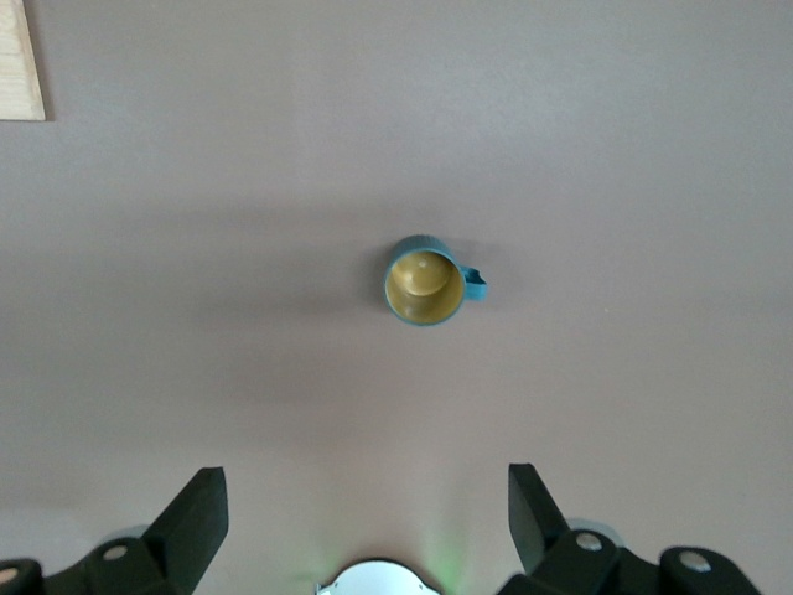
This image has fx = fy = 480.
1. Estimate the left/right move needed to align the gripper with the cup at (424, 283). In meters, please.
right by 0.044 m
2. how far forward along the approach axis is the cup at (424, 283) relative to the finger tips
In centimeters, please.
41.2 cm
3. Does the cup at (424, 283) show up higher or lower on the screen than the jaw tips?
higher
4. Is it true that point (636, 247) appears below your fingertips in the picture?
no
